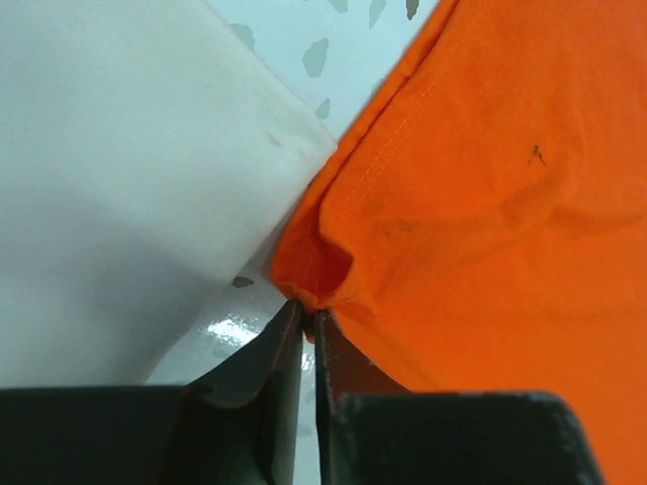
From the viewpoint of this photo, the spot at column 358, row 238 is 0.188 meters away.
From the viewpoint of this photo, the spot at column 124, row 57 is 0.099 meters away.
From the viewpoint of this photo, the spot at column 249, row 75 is 0.113 meters away.
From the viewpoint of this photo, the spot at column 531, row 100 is 0.219 meters away.
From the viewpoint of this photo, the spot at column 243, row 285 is 0.172 meters away.
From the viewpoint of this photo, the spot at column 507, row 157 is 0.217 meters away.
